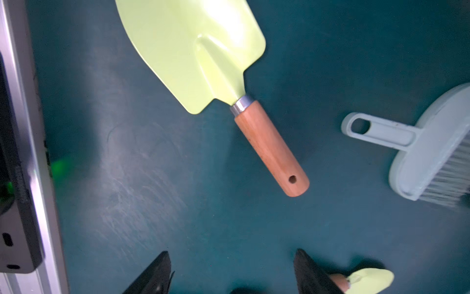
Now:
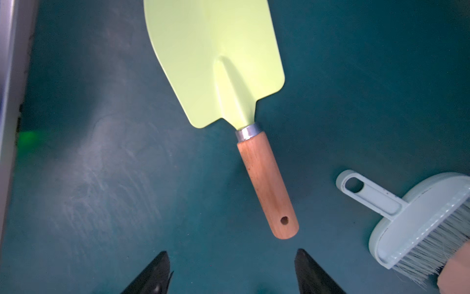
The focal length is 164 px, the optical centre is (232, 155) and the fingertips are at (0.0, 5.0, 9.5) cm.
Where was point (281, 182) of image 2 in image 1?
[283, 144]
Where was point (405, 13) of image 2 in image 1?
out of view
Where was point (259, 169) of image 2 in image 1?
[257, 137]
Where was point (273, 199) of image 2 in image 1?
[277, 161]
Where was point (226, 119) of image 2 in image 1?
[219, 99]
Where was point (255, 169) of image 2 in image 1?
[254, 138]
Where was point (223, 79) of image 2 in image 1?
[207, 60]
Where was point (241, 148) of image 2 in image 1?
[238, 122]
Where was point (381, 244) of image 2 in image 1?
[402, 177]
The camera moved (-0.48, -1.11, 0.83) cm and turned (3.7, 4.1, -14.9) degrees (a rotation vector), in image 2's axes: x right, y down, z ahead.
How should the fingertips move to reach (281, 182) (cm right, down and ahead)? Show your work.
Same point in image 1: (283, 144)
Lens distortion: small, but non-square pixels can throw off triangulation
Estimated depth: about 12.4 cm
Right of the camera = (x - centre x) * depth / focal length = (281 - 232) * 12.4 / 164 = 3.7 cm
Down from the camera = (y - centre y) * depth / focal length = (182 - 155) * 12.4 / 164 = 2.0 cm
Offset = (right, down, depth) - fingertips = (3.7, 2.0, 12.4) - (0.0, 5.0, 9.5) = (3.7, -3.0, 2.9) cm
Between the fingers? no
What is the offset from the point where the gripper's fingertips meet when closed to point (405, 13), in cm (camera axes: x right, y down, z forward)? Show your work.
Same point in image 1: out of view, so can't triangulate
Estimated depth: about 11.6 cm
Right of the camera: about 12.2 cm
Down from the camera: about -9.4 cm
Offset = (right, down, depth) - fingertips = (12.2, -9.4, 11.6) - (0.0, 5.0, 9.5) = (12.2, -14.4, 2.1) cm
Between the fingers? no
